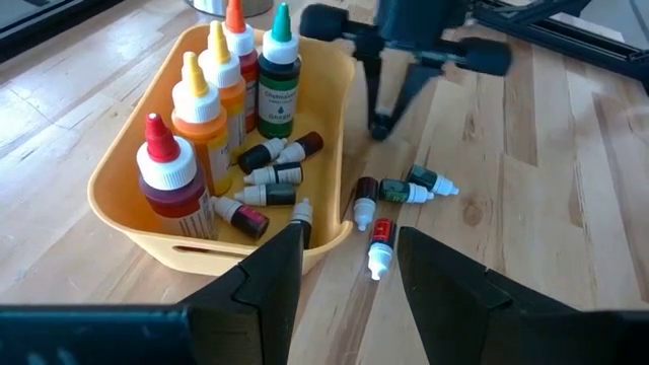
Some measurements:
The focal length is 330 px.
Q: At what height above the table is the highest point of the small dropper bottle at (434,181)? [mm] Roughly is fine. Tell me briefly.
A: It reaches 16 mm.
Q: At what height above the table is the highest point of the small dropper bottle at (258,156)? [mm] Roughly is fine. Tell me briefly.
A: It reaches 22 mm.
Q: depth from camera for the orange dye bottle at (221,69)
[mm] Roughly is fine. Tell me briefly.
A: Roughly 220 mm from the viewpoint.
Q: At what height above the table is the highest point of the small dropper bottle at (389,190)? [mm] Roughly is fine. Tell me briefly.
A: It reaches 16 mm.
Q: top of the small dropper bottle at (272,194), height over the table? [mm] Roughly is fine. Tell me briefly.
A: Its top is 18 mm up.
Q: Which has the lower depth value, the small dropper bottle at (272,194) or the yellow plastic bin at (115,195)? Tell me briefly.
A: The yellow plastic bin is nearer.
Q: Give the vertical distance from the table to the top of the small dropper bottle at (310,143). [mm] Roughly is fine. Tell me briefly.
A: Its top is 21 mm up.
